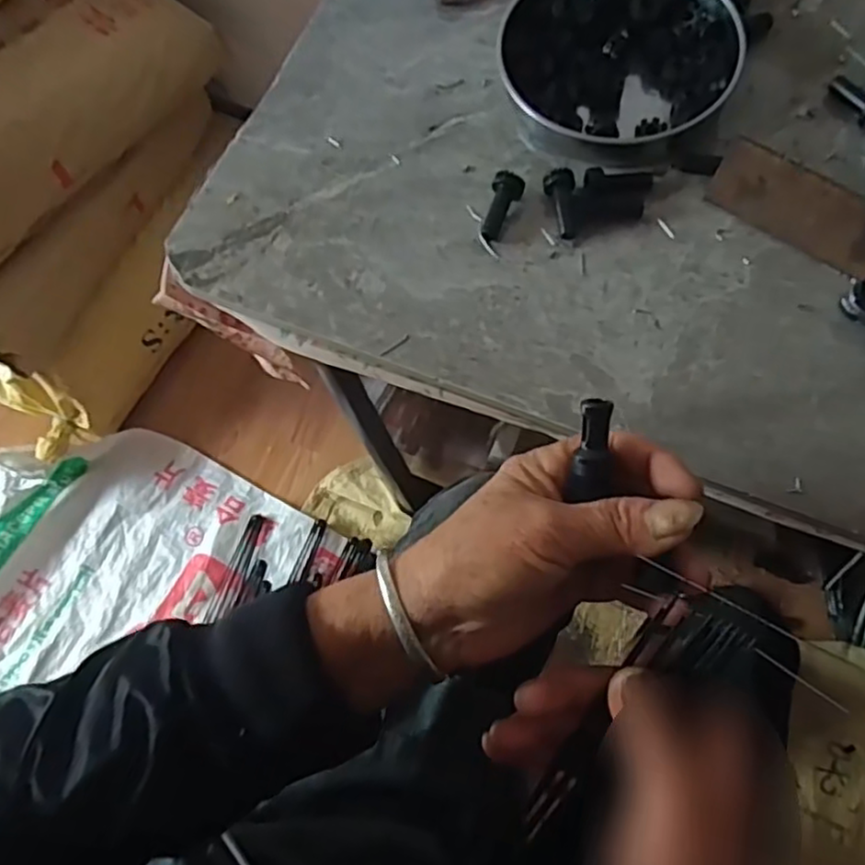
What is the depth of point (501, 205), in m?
0.380
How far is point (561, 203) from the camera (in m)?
0.379
